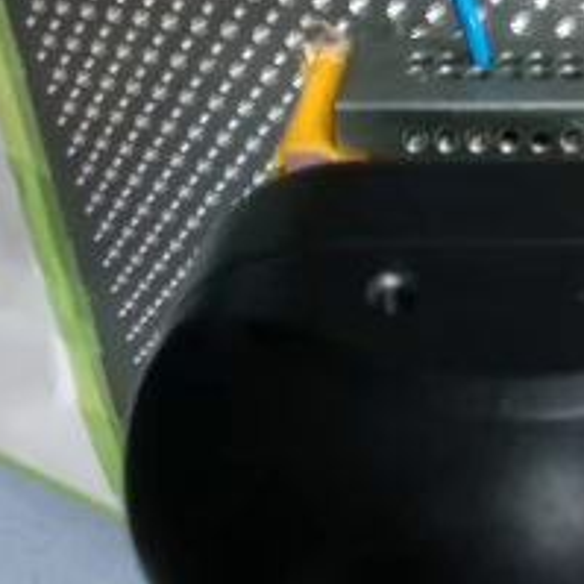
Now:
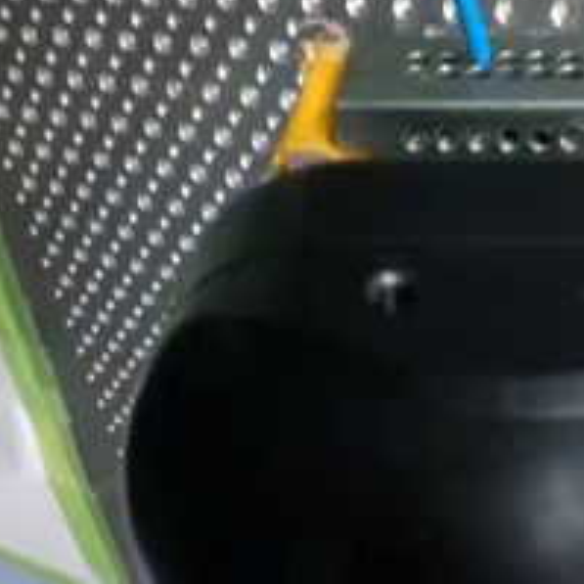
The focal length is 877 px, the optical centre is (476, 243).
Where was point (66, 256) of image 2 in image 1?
[107, 204]
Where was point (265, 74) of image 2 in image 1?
[283, 58]
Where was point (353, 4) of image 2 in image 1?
[356, 5]
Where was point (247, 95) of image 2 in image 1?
[267, 74]
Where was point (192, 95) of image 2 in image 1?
[221, 71]
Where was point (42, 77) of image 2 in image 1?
[95, 48]
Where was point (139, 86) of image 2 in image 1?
[177, 61]
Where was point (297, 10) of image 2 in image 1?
[310, 6]
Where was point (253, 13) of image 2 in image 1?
[275, 6]
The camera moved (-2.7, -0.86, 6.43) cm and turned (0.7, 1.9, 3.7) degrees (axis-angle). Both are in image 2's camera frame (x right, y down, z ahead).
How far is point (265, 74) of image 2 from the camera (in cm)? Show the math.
In image 1: (283, 58)
Lens distortion: small
Without the rotation = (283, 58) rotated by (-0.7, -1.9, -3.7) degrees = (241, 82)
Parallax in x = 241 - 265 = -24 px
Pixels from centre = 241 - 476 = -235 px
Depth = (focal length * move right - pixels from centre * move ahead) / parallax = (877 * (-2.7) - (-235) * 6.43) / (-24) = (-2367.9 - (-1511.05)) / (-24) = -856.85 / (-24) = 35.7 cm
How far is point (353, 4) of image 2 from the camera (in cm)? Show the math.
In image 1: (356, 5)
Lens distortion: small
Without the rotation = (356, 5) rotated by (-0.7, -1.9, -3.7) degrees = (312, 24)
Parallax in x = 312 - 353 = -41 px
Pixels from centre = 312 - 476 = -164 px
Depth = (focal length * move right - pixels from centre * move ahead) / parallax = (877 * (-2.7) - (-164) * 6.43) / (-41) = (-2367.9 - (-1054.52)) / (-41) = -1313.38 / (-41) = 32.0 cm
